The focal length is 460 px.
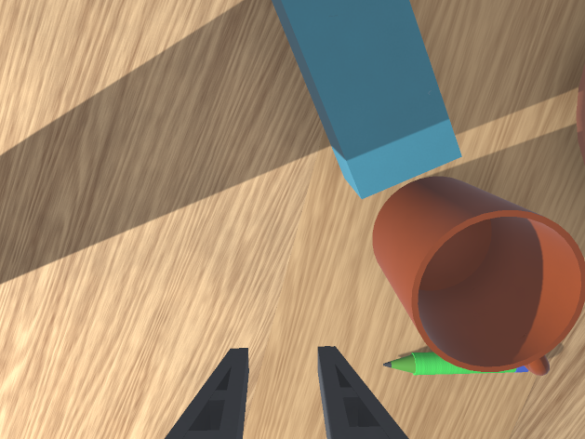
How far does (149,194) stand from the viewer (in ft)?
0.997

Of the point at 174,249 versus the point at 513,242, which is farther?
the point at 174,249

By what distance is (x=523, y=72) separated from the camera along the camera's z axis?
0.949 feet

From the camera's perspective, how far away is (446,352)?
227 mm

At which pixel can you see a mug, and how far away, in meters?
(480, 274), 0.308 meters

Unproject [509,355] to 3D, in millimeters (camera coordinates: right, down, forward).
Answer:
(110, 69, 233)

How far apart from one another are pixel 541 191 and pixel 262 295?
201 mm

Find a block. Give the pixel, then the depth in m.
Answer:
(366, 77), 0.221 m

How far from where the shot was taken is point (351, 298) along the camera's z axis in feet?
1.063

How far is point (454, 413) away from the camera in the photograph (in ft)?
1.144

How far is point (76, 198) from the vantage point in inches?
11.95

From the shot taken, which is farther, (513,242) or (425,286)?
(425,286)

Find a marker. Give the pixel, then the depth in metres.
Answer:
[434,365], 0.321 metres

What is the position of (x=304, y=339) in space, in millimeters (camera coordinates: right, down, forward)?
(9, 88, 331)

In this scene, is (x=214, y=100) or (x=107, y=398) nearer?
(x=214, y=100)

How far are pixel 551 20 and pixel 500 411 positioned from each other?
0.275m

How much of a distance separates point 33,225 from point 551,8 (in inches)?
14.09

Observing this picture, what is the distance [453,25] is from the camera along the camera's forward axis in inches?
11.10

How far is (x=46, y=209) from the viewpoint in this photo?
1.001 feet

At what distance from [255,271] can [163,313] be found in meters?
0.074
